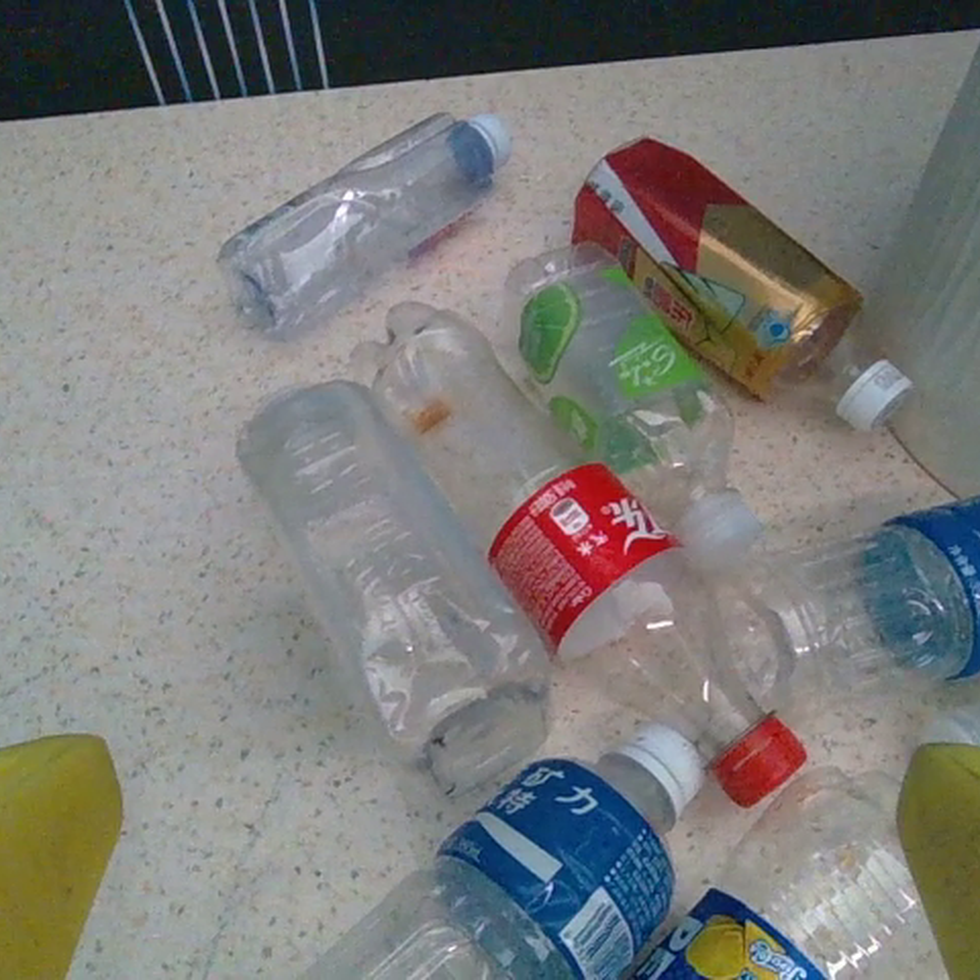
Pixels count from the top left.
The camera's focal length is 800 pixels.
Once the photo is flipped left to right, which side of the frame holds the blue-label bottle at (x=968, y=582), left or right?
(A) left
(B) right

(A) left

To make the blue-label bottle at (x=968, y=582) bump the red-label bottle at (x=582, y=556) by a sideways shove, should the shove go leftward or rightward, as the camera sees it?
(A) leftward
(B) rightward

(A) leftward

